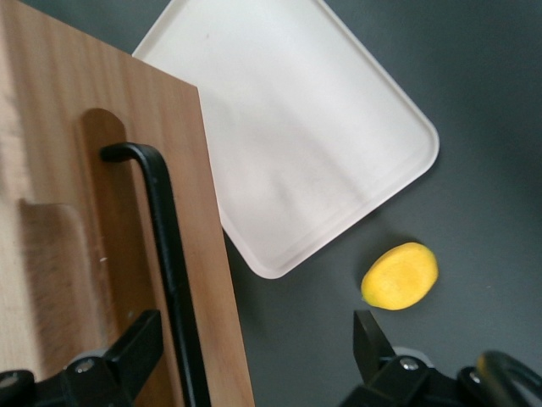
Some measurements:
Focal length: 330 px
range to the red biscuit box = red biscuit box not found
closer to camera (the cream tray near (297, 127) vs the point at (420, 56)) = the point at (420, 56)
